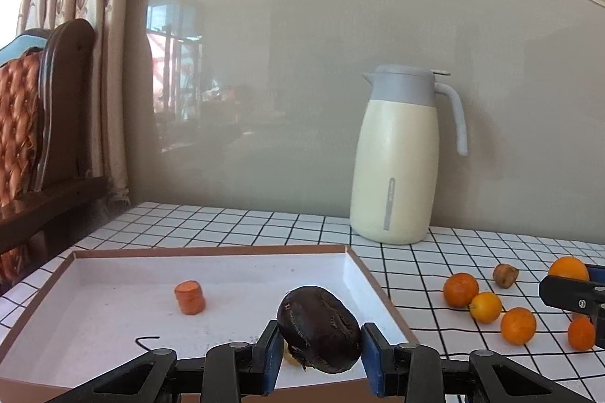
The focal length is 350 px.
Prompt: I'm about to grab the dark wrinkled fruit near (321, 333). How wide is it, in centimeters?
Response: 2.8cm

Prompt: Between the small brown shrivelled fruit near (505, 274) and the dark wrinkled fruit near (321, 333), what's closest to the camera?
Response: the dark wrinkled fruit

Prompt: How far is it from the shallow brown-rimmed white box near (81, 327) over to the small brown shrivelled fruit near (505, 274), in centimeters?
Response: 49.5cm

